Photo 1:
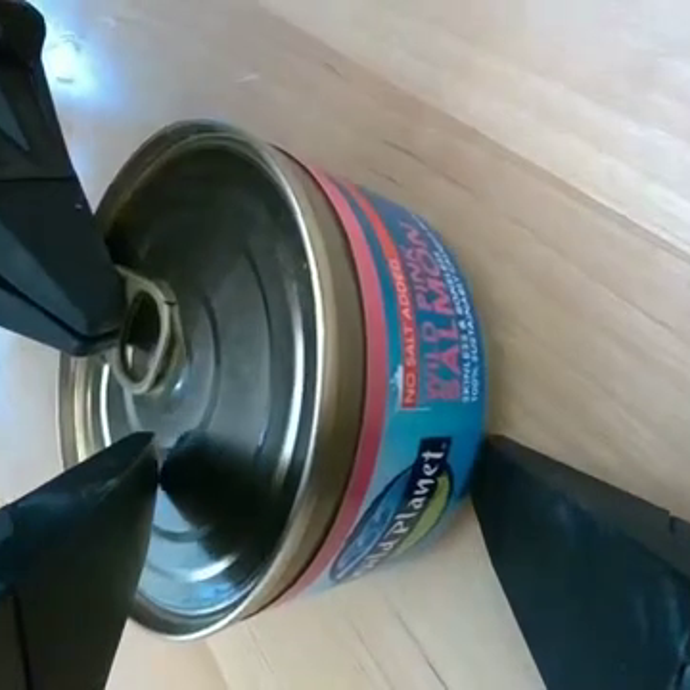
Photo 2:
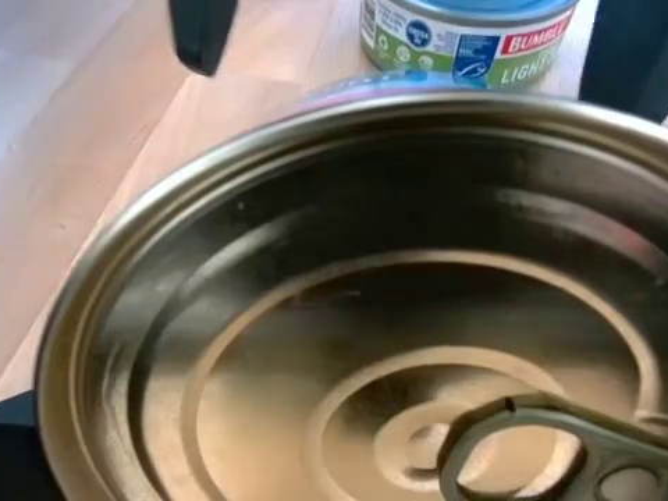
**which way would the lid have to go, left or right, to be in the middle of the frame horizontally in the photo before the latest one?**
right

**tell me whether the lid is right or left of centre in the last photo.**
right

